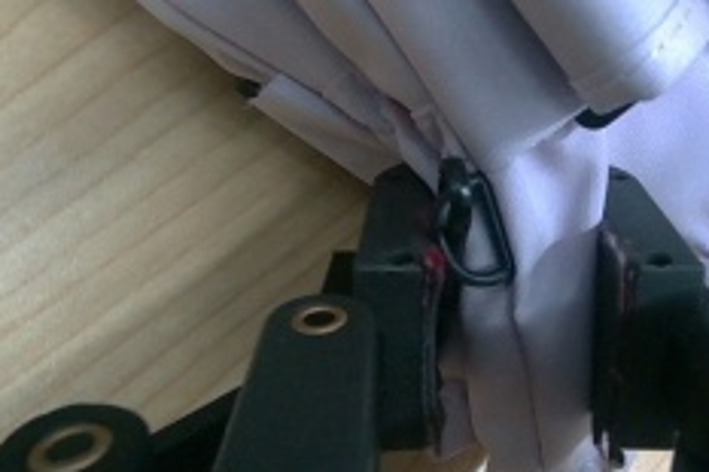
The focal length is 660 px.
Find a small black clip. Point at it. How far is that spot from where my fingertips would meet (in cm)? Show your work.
Where the fingertips would meet: pixel (494, 239), depth ≈ 11.4 cm
Small black clip: pixel (467, 193), depth ≈ 8.3 cm
Forward = object depth − fingertip depth = 8.3 − 11.4 = -3.1 cm
Right of the fingertips ≈ -0.6 cm
Down from the fingertips ≈ -0.8 cm
Distance = √(forward² + right² + down²) = √((-3.1)² + (-0.6)² + (-0.8)²) = 3.3 cm
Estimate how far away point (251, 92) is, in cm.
11.6
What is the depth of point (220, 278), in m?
0.11
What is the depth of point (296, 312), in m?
0.07
